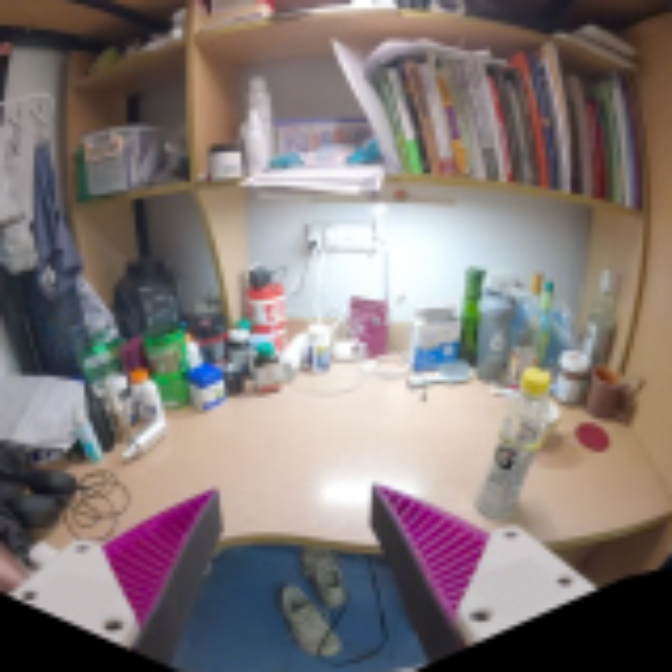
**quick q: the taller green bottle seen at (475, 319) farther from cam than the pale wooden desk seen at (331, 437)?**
Yep.

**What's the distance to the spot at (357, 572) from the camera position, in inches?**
45 in.

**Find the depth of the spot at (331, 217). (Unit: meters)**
1.03 m.

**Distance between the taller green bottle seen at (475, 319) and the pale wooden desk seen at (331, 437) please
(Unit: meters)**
0.49 m.

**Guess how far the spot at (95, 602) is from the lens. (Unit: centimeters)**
5 cm.

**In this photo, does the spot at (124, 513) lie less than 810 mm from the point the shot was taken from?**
Yep.

